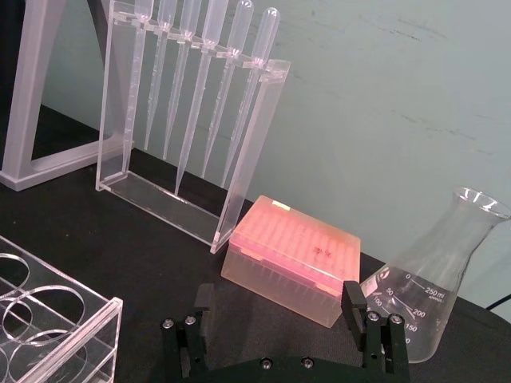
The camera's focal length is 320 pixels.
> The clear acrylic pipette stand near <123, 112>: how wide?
16.1 centimeters
